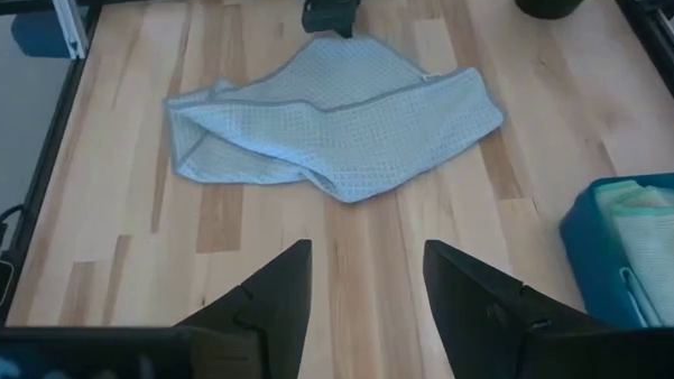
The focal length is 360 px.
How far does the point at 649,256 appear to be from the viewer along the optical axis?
0.862 ft

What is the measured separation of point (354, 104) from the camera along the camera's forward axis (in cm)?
43.3

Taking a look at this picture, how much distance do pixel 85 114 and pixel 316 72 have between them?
29.9 centimetres

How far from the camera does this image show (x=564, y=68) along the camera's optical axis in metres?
0.441

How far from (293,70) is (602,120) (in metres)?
0.366

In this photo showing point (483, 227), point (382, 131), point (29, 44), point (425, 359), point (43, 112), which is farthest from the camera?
point (29, 44)

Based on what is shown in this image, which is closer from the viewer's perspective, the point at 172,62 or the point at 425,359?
the point at 425,359

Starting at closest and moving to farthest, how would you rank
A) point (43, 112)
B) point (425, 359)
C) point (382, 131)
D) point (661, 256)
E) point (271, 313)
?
point (271, 313)
point (661, 256)
point (425, 359)
point (382, 131)
point (43, 112)

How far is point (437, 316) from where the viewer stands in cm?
9.5

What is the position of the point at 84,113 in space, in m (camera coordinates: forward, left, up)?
(0.457, 0.322, 0.097)

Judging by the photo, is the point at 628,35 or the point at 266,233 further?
the point at 628,35

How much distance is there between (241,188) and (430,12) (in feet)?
1.143

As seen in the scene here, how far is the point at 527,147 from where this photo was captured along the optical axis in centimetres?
39.8

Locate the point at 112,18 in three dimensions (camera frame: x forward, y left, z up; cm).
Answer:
(53.2, 33.3, 25.4)

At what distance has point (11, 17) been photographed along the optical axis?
1.783 feet

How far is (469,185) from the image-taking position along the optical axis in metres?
0.382

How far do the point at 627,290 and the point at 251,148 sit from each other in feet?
1.185

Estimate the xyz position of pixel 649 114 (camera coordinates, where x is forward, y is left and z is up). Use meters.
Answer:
(0.406, -0.349, 0.083)

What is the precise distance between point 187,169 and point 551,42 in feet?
1.551

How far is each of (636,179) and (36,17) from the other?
780 millimetres

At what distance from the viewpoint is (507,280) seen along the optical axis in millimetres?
77

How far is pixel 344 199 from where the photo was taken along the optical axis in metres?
0.382
